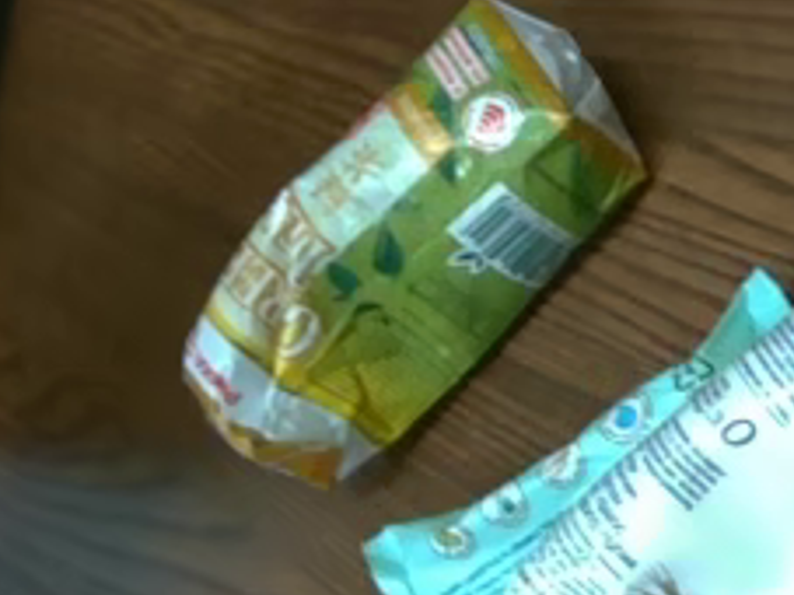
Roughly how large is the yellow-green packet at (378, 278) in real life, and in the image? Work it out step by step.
Physical span ≈ 13.3 cm
Endpoints: (225, 435), (585, 68)
Span in pixels = sqrt((585 - 225)^2 + (435 - 68)^2) = 514 px
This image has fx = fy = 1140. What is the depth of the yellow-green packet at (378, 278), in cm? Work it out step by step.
Depth = focal length * physical span / span in pixels = 1140 * 13.3 / 514 = 29.5 cm
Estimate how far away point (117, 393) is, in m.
0.437
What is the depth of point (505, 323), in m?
0.314
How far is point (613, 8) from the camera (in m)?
0.313
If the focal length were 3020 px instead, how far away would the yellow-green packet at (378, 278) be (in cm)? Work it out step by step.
Depth = focal length * physical span / span in pixels = 3020 * 13.3 / 514 = 78.1 cm
